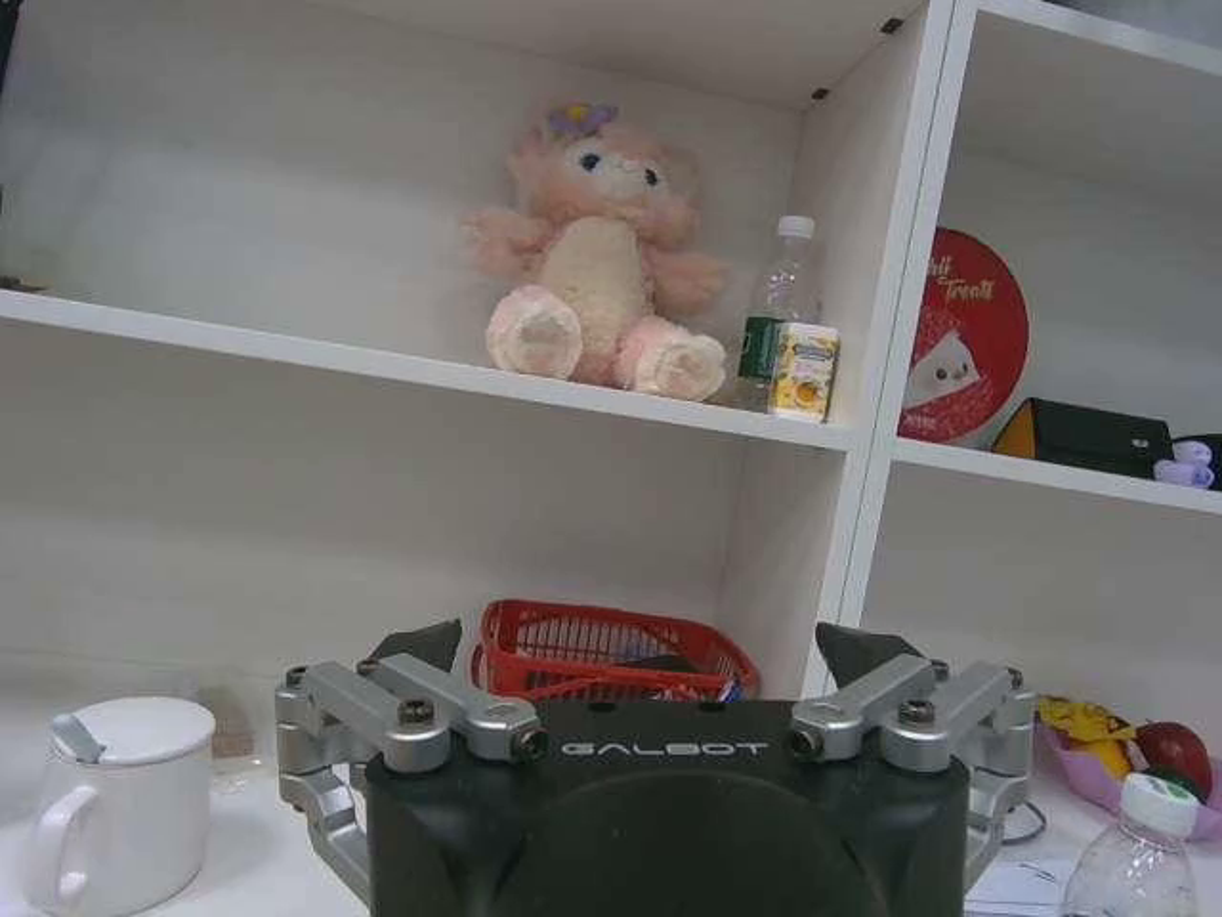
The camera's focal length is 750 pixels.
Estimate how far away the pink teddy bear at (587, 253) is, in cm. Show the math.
Actual span ≈ 20.2 cm
Edges: (476, 253), (697, 253)
Span in pixels = 697 - 476 = 221 px
Depth = focal length × actual span / span in pixels = 750 × 20.2 / 221 = 68.6 cm
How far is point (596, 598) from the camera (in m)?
0.809
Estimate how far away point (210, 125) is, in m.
0.712
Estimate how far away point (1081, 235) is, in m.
0.836
